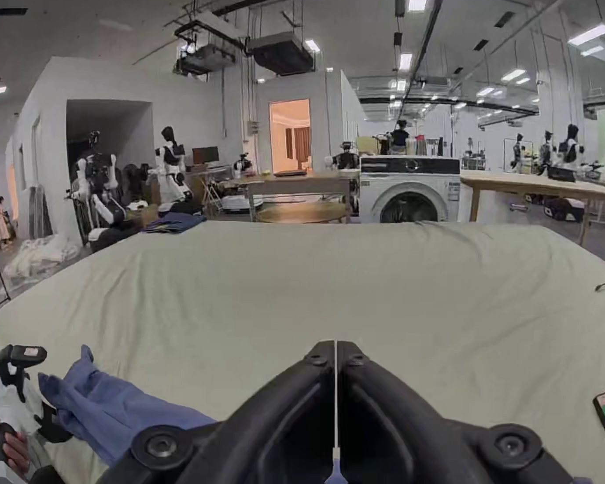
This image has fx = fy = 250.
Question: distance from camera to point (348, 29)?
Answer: 5.8 m.

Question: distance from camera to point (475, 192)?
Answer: 1.2 m.

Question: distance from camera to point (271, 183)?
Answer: 1.6 m.

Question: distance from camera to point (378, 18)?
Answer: 5.1 m.

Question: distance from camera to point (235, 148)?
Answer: 5.9 m.

